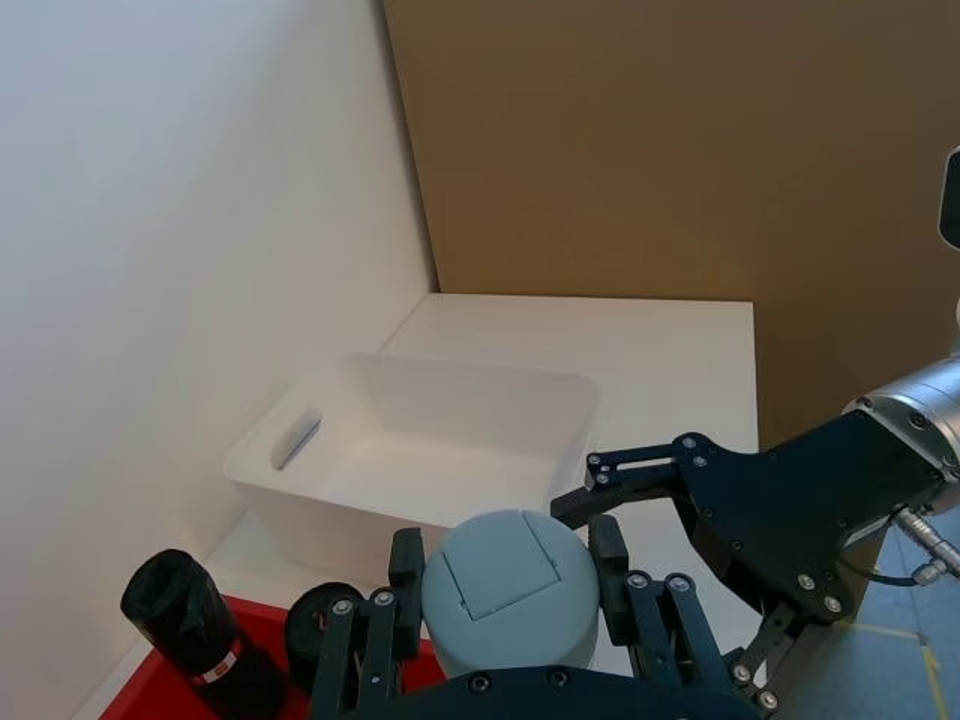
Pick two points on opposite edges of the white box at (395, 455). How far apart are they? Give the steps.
True size: about 30.6 cm
Edge pixels: (259, 516), (579, 375)
Size in the image = sqrt((579 - 259)^2 + (516 - 375)^2) = 350 px
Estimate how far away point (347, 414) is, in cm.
64.8
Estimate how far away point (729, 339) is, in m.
0.766
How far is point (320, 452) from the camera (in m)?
0.619
